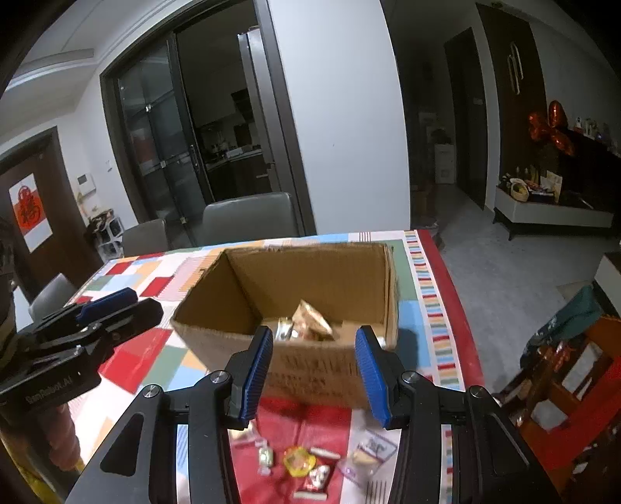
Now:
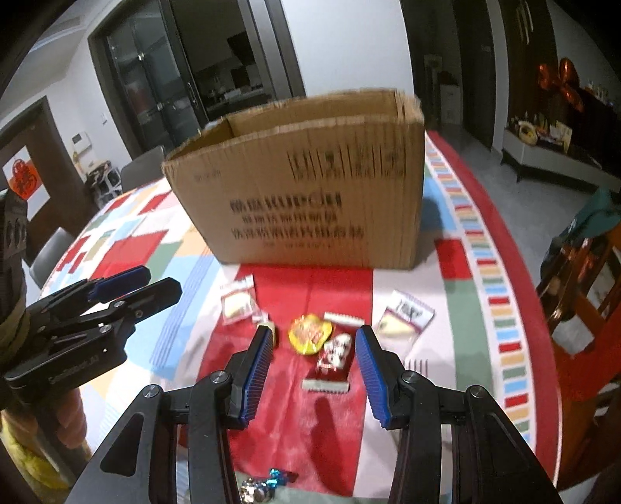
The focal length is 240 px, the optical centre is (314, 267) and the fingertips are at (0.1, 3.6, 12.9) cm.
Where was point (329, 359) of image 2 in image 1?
[313, 481]
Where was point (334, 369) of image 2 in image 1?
[316, 488]
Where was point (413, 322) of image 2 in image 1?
[377, 456]
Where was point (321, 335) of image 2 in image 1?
[308, 465]
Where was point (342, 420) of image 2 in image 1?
out of view
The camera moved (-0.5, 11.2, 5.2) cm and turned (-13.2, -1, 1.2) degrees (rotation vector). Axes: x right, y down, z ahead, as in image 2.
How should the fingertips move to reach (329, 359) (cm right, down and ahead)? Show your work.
Match in image 1: (313, 481)
Lens distortion: too large to triangulate
Depth by eye ≈ 17.0 cm
Right of the camera ≈ 1.1 cm
Down from the camera ≈ 6.9 cm
From the fingertips = (right, down, depth) − fingertips = (1.1, 6.9, 17.0) − (0.1, 3.6, 12.9) = (1.0, 3.3, 4.1) cm
Between the fingers? no
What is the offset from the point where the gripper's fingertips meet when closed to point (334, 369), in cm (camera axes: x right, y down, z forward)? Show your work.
Match in image 1: (316, 488)
Lens distortion: too large to triangulate
Depth by eye ≈ 16.6 cm
Right of the camera ≈ 1.5 cm
Down from the camera ≈ 7.6 cm
From the fingertips = (right, down, depth) − fingertips = (1.5, 7.6, 16.6) − (0.1, 3.6, 12.9) = (1.4, 4.0, 3.7) cm
Between the fingers? no
